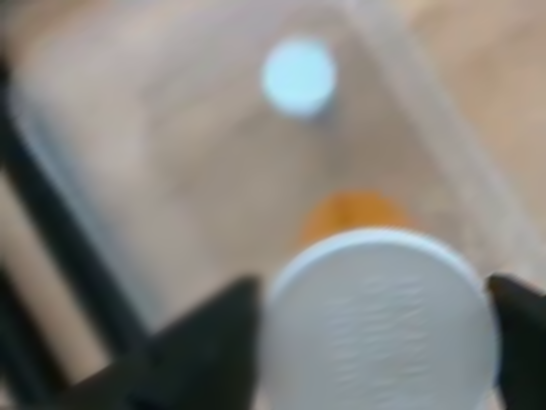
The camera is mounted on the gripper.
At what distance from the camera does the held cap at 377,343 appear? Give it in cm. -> 9.9
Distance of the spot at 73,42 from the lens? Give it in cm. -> 30.0
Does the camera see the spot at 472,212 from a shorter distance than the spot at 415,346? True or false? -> false
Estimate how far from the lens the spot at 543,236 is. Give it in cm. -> 25.6
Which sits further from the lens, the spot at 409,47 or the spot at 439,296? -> spot at 409,47
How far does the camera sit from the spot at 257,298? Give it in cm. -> 10.0
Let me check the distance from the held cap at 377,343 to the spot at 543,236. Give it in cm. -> 19.4
